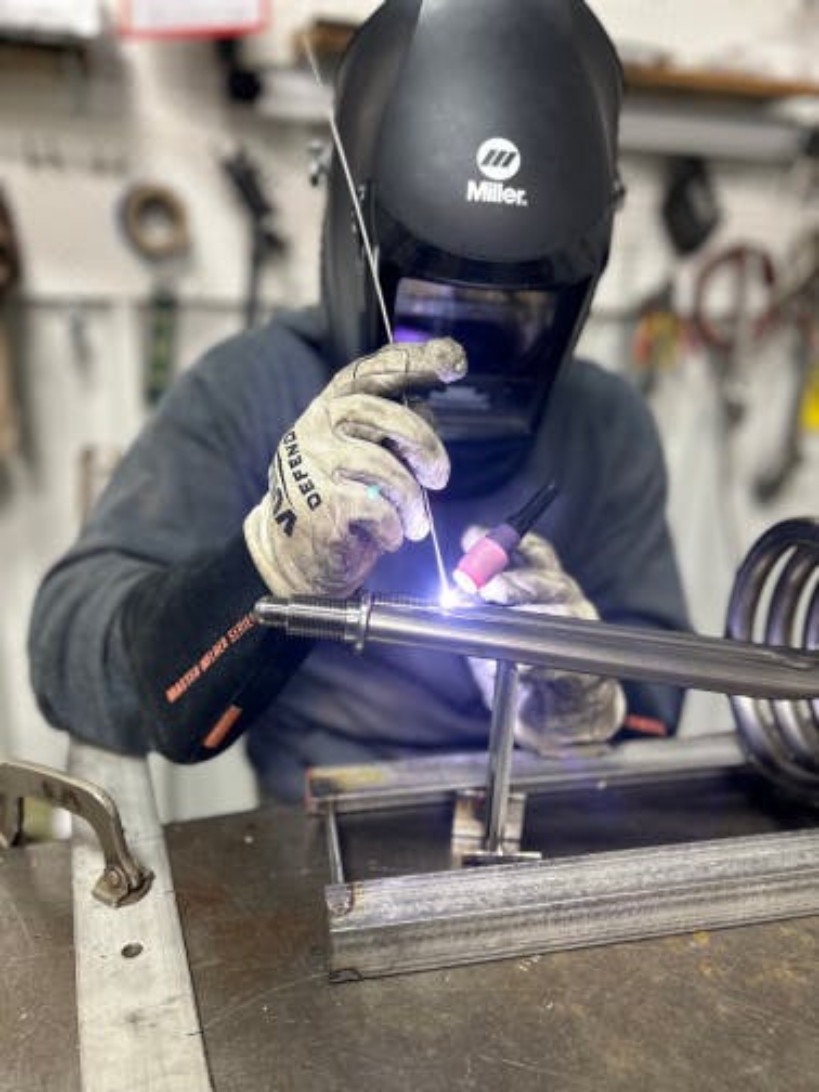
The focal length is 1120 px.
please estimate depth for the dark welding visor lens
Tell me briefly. About 0.891 m from the camera.
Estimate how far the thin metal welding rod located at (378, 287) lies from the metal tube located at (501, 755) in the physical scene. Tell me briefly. 0.342 m or so.
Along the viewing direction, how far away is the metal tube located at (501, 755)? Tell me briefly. Its depth is about 0.744 m.
